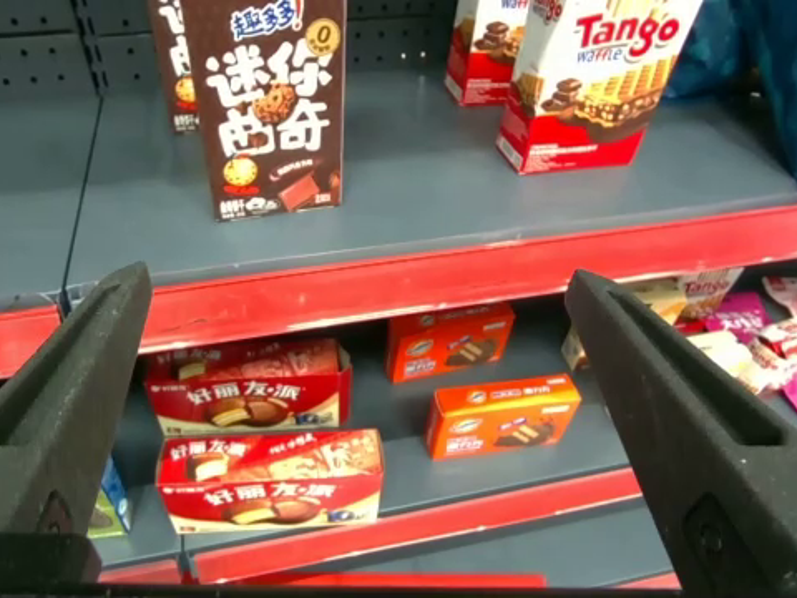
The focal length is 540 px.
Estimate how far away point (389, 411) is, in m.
0.755
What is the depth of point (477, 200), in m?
0.396
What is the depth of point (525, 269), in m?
0.385
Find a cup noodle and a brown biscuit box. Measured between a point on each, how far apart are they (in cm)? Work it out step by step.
Cup noodle: pixel (601, 44), depth ≈ 37.7 cm
Brown biscuit box: pixel (266, 44), depth ≈ 31.3 cm
Difference in the image plane ≈ 23.2 cm
Depth difference = 37.7 - 31.3 = 6.4 cm
Distance = √(difference in the image plane² + depth difference²) = √(23.2² + 6.4²) = 24.1 cm
